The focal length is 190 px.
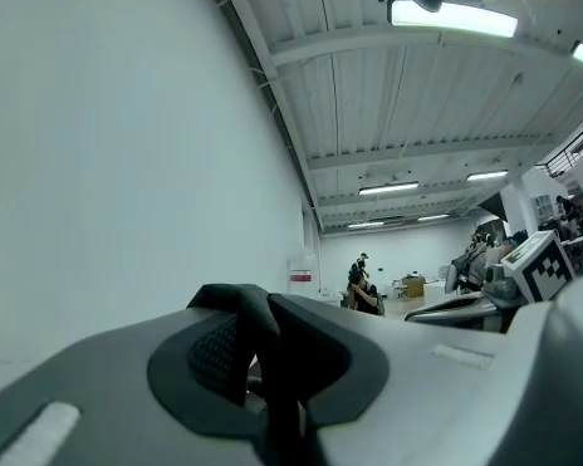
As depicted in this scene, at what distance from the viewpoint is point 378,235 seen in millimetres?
5683

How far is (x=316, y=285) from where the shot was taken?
167.7 centimetres

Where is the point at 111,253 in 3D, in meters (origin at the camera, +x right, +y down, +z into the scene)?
(-0.352, 0.052, 0.278)

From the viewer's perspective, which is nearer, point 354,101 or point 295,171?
point 354,101

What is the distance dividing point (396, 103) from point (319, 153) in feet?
4.082

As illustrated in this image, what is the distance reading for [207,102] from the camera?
63.8cm

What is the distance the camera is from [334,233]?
5441 millimetres

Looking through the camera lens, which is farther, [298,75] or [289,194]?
[289,194]

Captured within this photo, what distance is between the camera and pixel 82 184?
21.5 cm

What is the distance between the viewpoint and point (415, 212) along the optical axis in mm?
5062

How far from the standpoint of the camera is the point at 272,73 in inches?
47.68

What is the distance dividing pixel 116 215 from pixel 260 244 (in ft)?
2.777

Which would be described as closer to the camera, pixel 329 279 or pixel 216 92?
pixel 216 92

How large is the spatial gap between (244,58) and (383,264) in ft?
19.531

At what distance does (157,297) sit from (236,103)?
107.2 centimetres

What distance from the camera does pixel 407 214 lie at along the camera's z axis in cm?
507.8

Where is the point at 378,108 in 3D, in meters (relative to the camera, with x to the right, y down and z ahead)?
(1.069, -1.400, 1.881)
